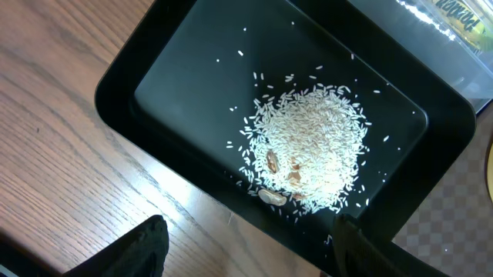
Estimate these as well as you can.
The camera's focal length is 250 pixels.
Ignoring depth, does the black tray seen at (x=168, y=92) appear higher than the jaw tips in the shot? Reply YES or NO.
YES

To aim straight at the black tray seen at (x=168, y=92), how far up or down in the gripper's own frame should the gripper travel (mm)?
up: 10 millimeters

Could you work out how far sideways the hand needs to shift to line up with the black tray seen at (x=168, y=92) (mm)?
left: 73 millimeters

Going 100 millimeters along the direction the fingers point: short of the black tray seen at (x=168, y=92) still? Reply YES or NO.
YES

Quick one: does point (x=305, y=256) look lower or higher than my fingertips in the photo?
lower

